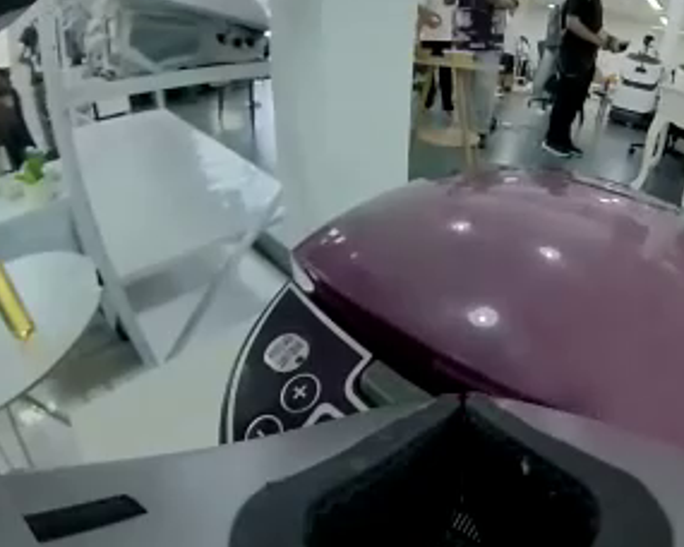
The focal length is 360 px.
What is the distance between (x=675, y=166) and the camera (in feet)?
7.264

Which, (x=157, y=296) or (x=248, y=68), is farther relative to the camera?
(x=157, y=296)

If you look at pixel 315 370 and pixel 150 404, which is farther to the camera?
pixel 150 404

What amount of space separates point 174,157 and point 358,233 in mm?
1608

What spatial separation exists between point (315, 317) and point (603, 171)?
3040 mm

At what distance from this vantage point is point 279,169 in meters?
0.892

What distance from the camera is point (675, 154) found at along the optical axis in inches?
93.12

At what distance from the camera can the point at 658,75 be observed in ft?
10.374

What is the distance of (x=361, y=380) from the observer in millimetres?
136

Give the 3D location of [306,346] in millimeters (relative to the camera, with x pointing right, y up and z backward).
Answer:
(-15, -31, -158)

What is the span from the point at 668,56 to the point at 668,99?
12.465 ft

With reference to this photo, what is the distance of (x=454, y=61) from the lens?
67.28 inches

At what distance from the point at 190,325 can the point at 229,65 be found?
65.4 centimetres

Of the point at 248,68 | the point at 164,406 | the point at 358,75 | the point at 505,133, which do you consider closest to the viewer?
the point at 164,406

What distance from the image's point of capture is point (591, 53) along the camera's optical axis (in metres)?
1.998

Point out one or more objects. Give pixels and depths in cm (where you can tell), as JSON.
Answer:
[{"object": "panel", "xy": [289, 375], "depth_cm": 15.0}, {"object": "lid", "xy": [555, 293]}]

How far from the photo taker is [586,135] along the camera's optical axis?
3.191m

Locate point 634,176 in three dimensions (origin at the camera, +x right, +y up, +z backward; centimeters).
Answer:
(227.1, 74.0, -215.4)
